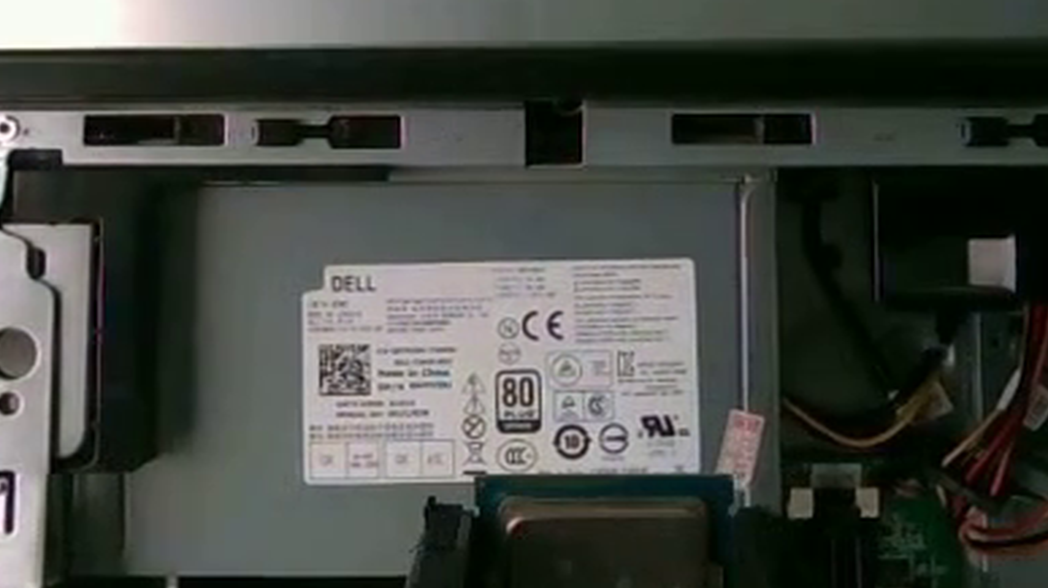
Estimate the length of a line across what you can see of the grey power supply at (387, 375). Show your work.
Actual size ≈ 12.0 cm
Endpoints: (163, 379), (775, 369)
Size in the image = √((775 - 163)² + (379 - 369)²) = 612 px
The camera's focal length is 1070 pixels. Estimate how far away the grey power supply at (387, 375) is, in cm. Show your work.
Distance = focal length · actual size / size in the image = 1070 · 12.0 / 612 = 21.0 cm
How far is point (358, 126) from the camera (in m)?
0.20
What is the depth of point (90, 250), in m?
0.20
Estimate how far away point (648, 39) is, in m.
0.38
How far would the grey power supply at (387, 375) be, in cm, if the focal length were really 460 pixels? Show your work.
Distance = focal length · actual size / size in the image = 460 · 12.0 / 612 = 9.0 cm
